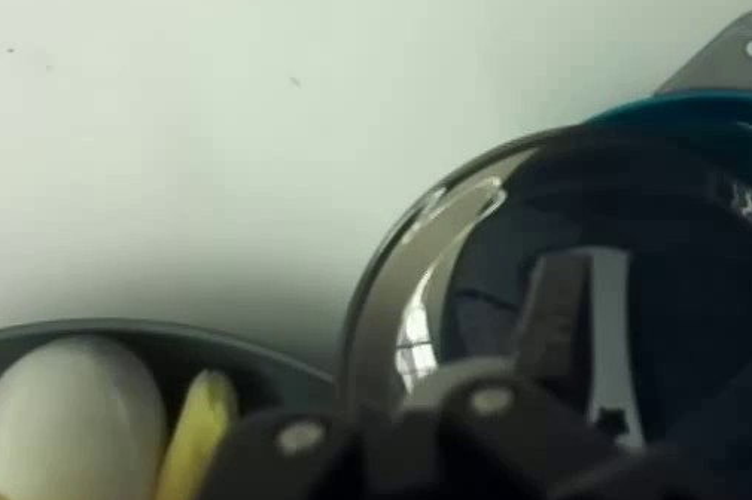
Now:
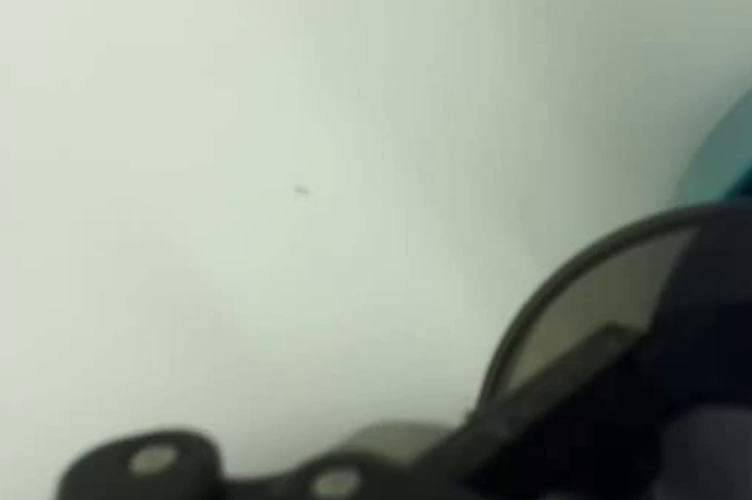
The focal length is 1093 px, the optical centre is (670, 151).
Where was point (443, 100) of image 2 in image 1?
[416, 50]
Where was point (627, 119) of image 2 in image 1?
[539, 105]
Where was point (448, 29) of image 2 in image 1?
[436, 3]
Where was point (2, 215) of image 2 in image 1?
[80, 30]
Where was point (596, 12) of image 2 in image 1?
[541, 25]
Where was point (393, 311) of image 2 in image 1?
[331, 187]
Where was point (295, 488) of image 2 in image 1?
on the gripper
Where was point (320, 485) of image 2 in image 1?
on the gripper
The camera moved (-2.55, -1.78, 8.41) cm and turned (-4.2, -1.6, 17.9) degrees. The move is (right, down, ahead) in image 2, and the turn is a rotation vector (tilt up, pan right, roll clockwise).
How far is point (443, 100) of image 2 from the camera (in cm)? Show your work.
Match in image 1: (416, 50)
Lens distortion: small
Corrected for the turn = (416, 50) rotated by (4.2, 1.6, -17.9) degrees = (415, 49)
Parallax in y = 49 - 100 = -51 px
Pixels from centre = 49 - 151 = -102 px
Depth = (focal length * move down - pixels from centre * move ahead) / parallax = (1093 * (-1.78) - (-102) * 8.41) / (-51) = (-1945.54 - (-857.82)) / (-51) = -1087.72 / (-51) = 21.3 cm
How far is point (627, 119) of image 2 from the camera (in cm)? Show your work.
Match in image 1: (539, 105)
Lens distortion: small
Corrected for the turn = (539, 105) rotated by (4.2, 1.6, -17.9) degrees = (549, 64)
Parallax in x = 549 - 627 = -78 px
Pixels from centre = 549 - 670 = -121 px
Depth = (focal length * move right - pixels from centre * move ahead) / parallax = (1093 * (-2.55) - (-121) * 8.41) / (-78) = (-2787.15 - (-1017.61)) / (-78) = -1769.54 / (-78) = 22.7 cm
